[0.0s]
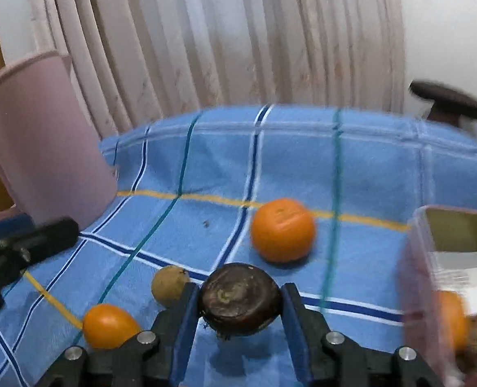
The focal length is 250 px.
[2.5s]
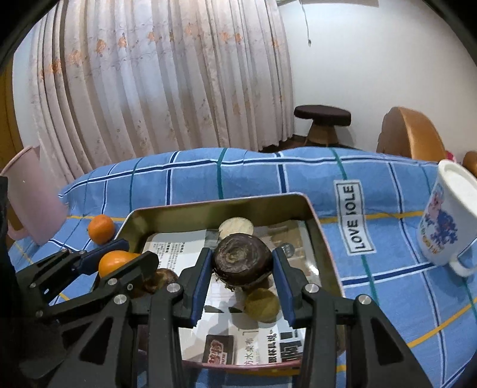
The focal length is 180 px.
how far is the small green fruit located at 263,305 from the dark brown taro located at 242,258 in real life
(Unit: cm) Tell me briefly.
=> roughly 4.5 cm
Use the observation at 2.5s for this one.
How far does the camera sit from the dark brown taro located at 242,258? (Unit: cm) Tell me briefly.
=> About 10.9 cm from the camera.
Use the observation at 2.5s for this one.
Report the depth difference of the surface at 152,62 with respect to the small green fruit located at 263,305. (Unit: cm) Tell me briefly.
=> 63.8 cm farther.
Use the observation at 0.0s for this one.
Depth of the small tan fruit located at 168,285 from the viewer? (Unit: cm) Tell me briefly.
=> Close to 14.7 cm.
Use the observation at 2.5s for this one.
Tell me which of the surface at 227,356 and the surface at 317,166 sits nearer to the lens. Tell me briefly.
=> The nearer one is the surface at 227,356.
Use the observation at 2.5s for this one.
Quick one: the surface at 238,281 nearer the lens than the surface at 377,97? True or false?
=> True
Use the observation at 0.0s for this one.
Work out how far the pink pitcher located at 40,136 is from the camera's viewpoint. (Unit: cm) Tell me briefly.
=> Roughly 19.6 cm from the viewpoint.
